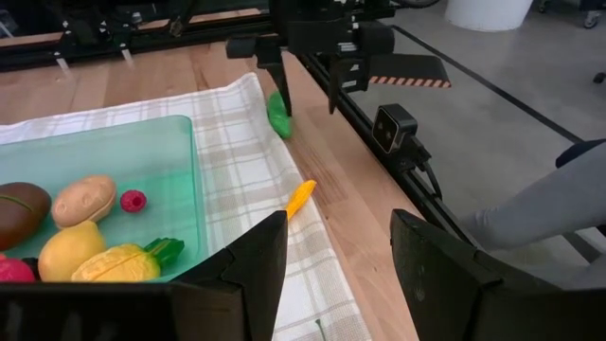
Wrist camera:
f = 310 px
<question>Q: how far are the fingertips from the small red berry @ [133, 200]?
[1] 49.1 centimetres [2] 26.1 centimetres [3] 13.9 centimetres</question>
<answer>2</answer>
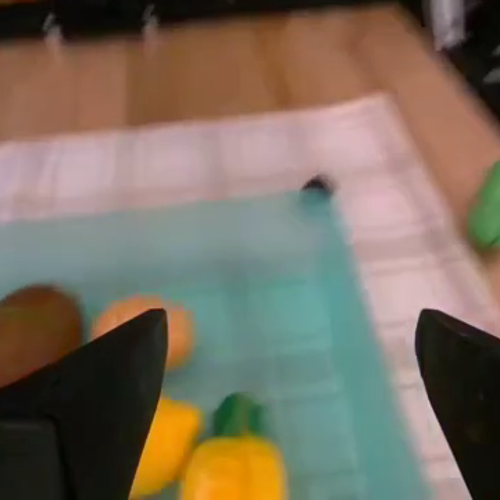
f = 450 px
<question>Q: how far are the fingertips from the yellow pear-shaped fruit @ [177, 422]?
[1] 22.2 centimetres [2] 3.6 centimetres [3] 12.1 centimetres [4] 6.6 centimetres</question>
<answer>3</answer>
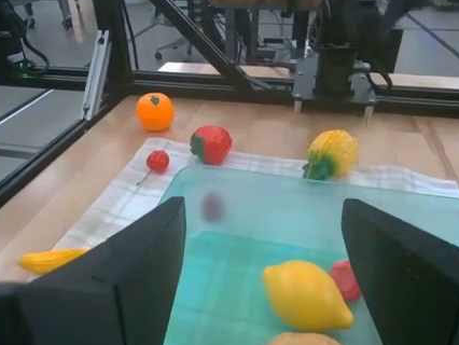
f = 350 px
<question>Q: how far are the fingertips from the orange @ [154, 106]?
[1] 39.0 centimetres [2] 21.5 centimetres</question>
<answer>1</answer>
